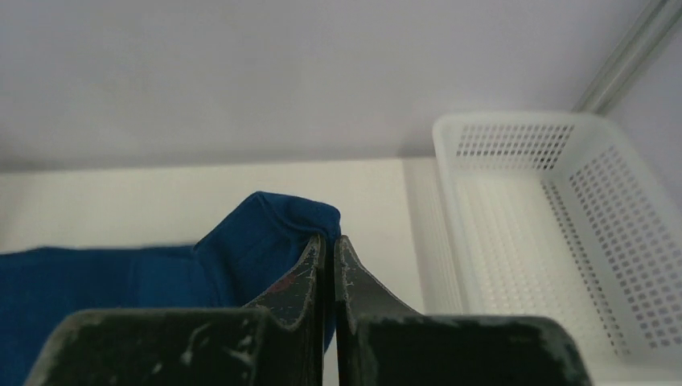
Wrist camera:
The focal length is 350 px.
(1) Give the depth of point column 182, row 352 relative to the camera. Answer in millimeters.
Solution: 32 mm from the camera.
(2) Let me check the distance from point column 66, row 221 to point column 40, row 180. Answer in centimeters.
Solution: It's about 10.9 cm.
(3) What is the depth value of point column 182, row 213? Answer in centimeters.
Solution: Its depth is about 52.5 cm.
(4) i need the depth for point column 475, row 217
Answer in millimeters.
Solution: Close to 519 mm.
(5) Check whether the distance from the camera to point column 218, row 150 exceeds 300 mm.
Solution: yes
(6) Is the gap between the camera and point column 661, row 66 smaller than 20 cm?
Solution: no
